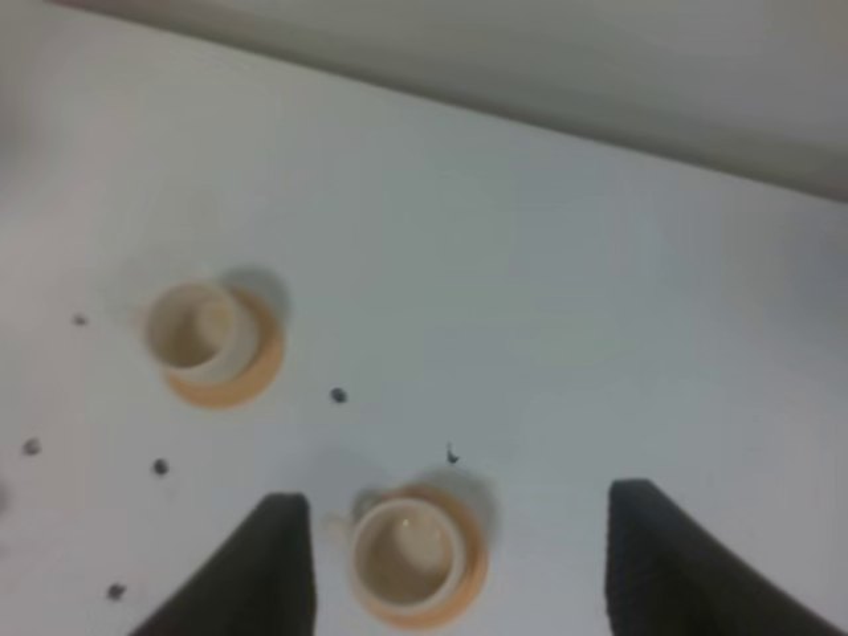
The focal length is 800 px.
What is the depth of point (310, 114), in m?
0.52
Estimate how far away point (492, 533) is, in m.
0.43
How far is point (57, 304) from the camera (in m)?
0.51
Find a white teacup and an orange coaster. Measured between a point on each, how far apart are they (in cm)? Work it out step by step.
White teacup: pixel (202, 334), depth ~ 45.9 cm
Orange coaster: pixel (221, 396), depth ~ 46.9 cm
Offset across the image ~ 3.8 cm
Depth offset = 46.9 - 45.9 = 1.0 cm
Distance = sqrt(offset across the image**2 + depth offset**2) = sqrt(3.8**2 + 1.0**2) = 3.9 cm
